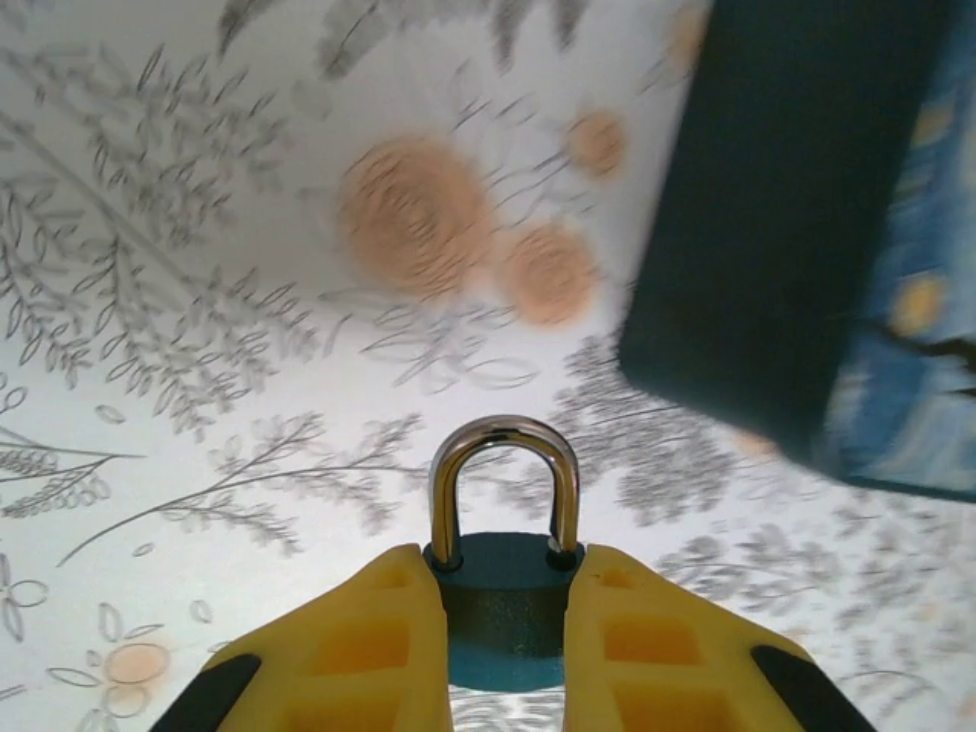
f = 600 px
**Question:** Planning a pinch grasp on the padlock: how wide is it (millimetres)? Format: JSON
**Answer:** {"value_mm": 22}

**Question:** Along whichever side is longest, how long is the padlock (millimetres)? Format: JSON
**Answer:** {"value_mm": 37}

